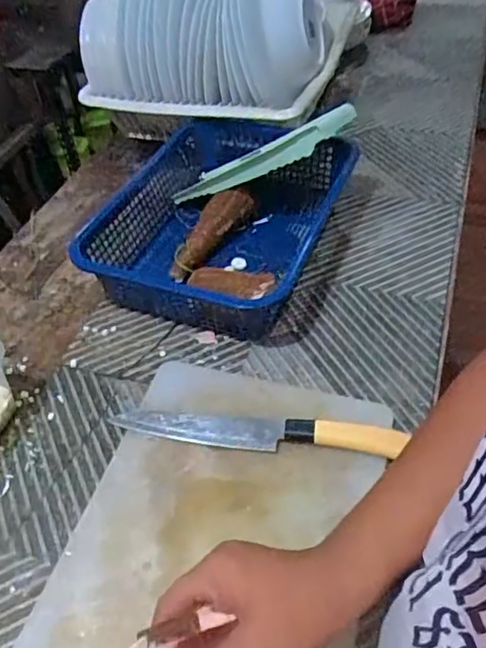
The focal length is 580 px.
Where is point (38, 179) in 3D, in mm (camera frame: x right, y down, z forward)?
(-606, -428, 1728)

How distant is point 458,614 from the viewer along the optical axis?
279 mm

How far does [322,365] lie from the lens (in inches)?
24.32

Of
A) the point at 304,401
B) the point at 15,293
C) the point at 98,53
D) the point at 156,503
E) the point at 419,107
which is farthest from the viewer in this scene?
the point at 419,107

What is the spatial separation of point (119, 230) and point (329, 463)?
14.98 inches

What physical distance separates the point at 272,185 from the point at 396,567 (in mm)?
530

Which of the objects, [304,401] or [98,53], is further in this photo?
[98,53]

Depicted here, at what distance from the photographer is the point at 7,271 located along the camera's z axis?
0.760m

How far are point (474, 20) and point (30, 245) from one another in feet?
3.778

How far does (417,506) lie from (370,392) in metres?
0.206

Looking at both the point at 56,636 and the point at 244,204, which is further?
the point at 244,204

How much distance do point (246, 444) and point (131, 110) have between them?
0.539 metres

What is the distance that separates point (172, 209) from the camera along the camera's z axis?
0.788 meters

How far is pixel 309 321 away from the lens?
2.165ft

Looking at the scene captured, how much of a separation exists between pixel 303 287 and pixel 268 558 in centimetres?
37.9

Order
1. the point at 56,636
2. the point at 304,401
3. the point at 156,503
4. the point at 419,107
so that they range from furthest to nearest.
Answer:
the point at 419,107, the point at 304,401, the point at 156,503, the point at 56,636

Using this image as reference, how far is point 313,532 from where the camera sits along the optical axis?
496 mm

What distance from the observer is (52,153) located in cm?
168.6

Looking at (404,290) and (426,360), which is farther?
(404,290)

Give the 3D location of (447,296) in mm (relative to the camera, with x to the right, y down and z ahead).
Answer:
(240, -33, 673)

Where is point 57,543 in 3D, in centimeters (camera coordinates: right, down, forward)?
(-16.0, 18.9, 50.1)

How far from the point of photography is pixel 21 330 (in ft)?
2.276

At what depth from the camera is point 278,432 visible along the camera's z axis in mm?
550
